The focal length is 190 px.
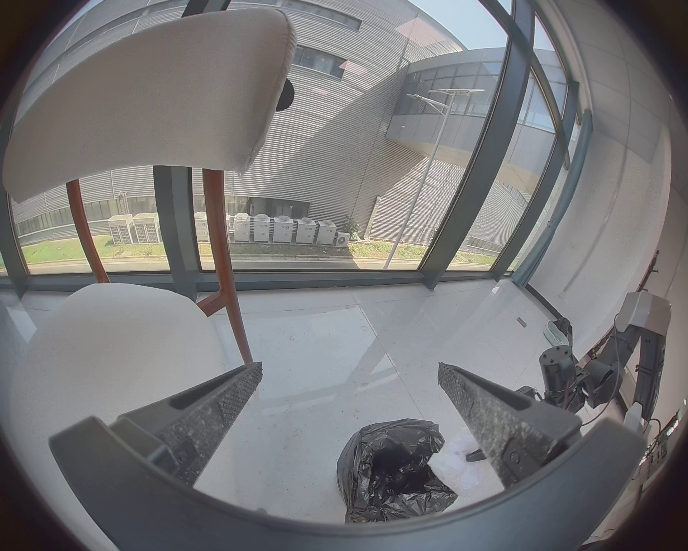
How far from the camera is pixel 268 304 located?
0.840 m

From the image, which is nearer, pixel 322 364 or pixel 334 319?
pixel 322 364

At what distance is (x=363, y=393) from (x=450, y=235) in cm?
107.4

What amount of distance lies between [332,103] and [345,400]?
108.8cm

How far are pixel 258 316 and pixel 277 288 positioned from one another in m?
0.187

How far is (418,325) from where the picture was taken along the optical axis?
998 millimetres

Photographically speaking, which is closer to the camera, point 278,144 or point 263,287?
point 278,144

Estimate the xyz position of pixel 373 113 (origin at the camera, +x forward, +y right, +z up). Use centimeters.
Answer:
(61.7, 12.3, 67.1)

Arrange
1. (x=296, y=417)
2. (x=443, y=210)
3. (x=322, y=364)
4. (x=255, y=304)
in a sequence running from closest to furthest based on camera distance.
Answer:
1. (x=296, y=417)
2. (x=322, y=364)
3. (x=255, y=304)
4. (x=443, y=210)

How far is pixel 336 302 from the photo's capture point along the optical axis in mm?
980

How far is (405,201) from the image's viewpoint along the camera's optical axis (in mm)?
958

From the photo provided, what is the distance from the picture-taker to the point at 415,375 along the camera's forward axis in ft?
2.408

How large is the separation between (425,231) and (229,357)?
1266 millimetres

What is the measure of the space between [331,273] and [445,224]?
0.836 meters

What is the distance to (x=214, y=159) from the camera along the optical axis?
0.112 metres

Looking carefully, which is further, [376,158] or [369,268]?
[369,268]

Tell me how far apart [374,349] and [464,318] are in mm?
809

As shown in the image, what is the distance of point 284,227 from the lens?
2.640ft

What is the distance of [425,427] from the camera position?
32.4cm

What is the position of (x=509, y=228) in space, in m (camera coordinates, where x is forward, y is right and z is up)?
(1.594, 1.818, 0.522)

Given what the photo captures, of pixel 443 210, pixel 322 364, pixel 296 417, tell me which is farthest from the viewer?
pixel 443 210

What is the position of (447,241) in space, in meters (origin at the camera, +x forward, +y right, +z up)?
(1.145, 0.701, 0.228)

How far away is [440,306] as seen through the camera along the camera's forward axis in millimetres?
1201
